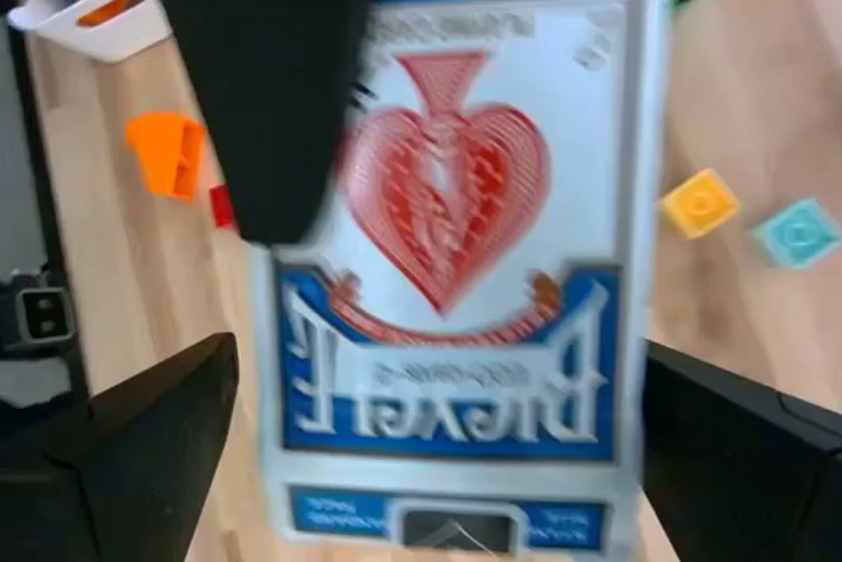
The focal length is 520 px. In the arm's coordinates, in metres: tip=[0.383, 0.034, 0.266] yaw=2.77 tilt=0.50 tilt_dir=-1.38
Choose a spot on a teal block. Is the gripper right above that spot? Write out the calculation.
Teal block: at (801, 235)
Spot straight below the gripper: (428, 361)
Gap right in the picture ≈ 0.180 m
Gap up in the picture ≈ 0.055 m
Picture right, in the arm's axes = (cos(yaw), sin(yaw)) = (cos(2.77), sin(2.77)) = (-0.932, 0.363)
Picture up, in the arm's axes = (-sin(yaw), cos(yaw)) = (-0.363, -0.932)
Move = gap right * picture right + gap up * picture up = 0.180 * (-0.932, 0.363) + 0.055 * (-0.363, -0.932) = (-0.188, 0.014) m
Target = tip + move = (0.383, 0.034) + (-0.188, 0.014) = (0.195, 0.048) m
Distance to move = sqrt((-0.188)^2 + 0.014^2) = 0.189 m
Lined up (within 0.02 m)? 0.189 >= 0.02, so no
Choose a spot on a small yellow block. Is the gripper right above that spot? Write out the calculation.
Small yellow block: at (702, 203)
Spot straight below the gripper: (428, 361)
Gap right in the picture ≈ 0.126 m
Gap up in the picture ≈ 0.077 m
Picture right, in the arm's axes = (cos(yaw), sin(yaw)) = (cos(2.77), sin(2.77)) = (-0.932, 0.363)
Picture up, in the arm's axes = (-sin(yaw), cos(yaw)) = (-0.363, -0.932)
Move = gap right * picture right + gap up * picture up = 0.126 * (-0.932, 0.363) + 0.077 * (-0.363, -0.932) = (-0.145, -0.026) m
Target = tip + move = (0.383, 0.034) + (-0.145, -0.026) = (0.238, 0.008) m
Distance to move = sqrt((-0.145)^2 + (-0.026)^2) = 0.147 m
Lined up (within 0.02 m)? 0.147 >= 0.02, so no
